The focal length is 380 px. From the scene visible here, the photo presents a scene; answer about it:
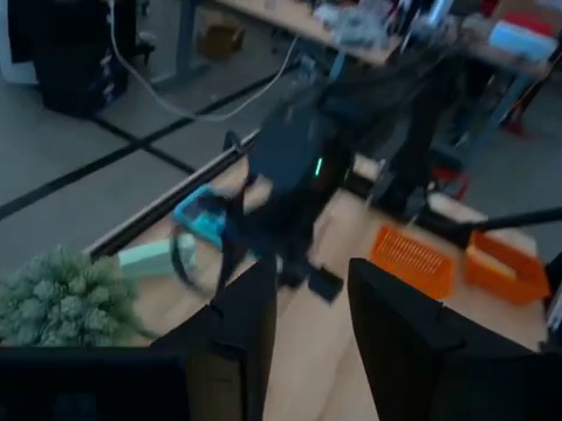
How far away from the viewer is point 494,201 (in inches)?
111.33

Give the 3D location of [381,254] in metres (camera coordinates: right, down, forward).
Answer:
(0.199, 0.087, 0.751)

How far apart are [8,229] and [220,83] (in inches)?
82.46

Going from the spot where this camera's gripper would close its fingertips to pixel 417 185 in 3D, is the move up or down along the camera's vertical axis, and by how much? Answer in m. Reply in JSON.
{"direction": "up", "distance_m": 0.076}

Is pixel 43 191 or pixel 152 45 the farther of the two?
pixel 152 45

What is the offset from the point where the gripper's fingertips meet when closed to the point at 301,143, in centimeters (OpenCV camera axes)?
(0.6, -7.6, 20.5)

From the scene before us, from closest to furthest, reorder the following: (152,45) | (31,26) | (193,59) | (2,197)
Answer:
(2,197) → (31,26) → (152,45) → (193,59)

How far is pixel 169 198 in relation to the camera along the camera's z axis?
28.00 inches

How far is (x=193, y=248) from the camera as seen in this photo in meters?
0.594

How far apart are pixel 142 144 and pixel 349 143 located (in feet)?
7.172

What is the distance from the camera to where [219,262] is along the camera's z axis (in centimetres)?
64.5

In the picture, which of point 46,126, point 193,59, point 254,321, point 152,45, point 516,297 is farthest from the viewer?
point 193,59

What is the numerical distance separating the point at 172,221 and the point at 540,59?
7.503ft

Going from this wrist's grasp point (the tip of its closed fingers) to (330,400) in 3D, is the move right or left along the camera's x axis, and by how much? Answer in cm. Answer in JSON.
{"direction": "right", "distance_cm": 5.6}

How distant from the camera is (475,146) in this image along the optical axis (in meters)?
2.401

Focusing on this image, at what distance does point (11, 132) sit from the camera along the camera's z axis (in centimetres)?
209.1

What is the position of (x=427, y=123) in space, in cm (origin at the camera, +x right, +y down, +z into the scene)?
(25.6, -15.2, 65.9)

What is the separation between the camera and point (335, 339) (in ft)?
1.921

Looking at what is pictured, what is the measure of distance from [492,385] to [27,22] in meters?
2.590

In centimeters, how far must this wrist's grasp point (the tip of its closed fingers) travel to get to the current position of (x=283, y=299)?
52.4

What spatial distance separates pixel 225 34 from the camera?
11.677 ft

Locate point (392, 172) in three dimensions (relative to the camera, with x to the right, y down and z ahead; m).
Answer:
(0.268, -0.091, 0.906)

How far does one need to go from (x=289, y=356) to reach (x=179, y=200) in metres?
0.354

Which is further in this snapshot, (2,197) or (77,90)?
(77,90)

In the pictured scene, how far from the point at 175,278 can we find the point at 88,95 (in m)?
2.067

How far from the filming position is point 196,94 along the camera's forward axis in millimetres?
2992

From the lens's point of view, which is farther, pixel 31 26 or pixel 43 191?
pixel 31 26
